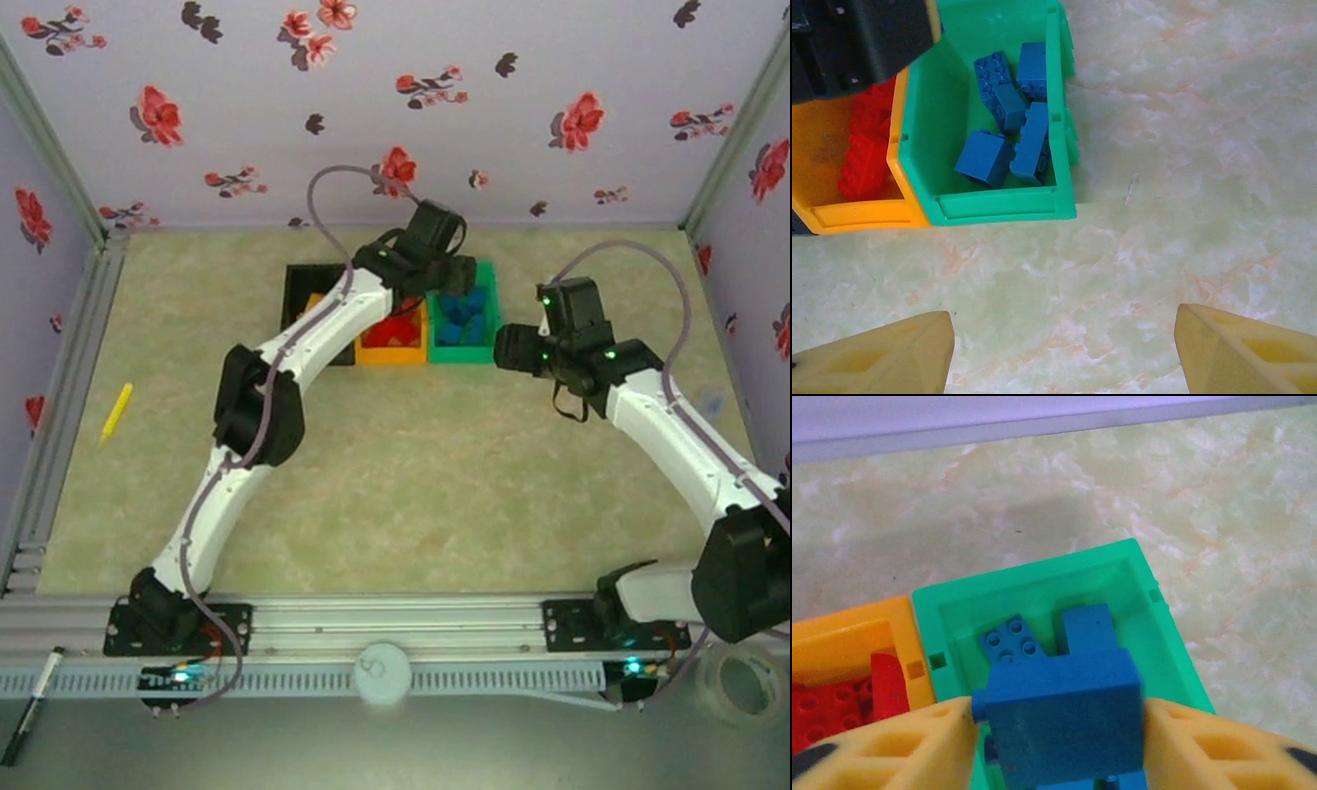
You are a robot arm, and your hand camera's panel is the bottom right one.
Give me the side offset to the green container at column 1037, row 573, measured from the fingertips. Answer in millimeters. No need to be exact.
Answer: left: 11 mm
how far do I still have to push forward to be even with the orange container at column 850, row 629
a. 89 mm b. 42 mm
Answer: b
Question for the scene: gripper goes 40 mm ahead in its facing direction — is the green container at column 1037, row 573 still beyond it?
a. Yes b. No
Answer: a
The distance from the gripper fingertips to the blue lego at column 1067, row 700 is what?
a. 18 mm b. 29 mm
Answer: a
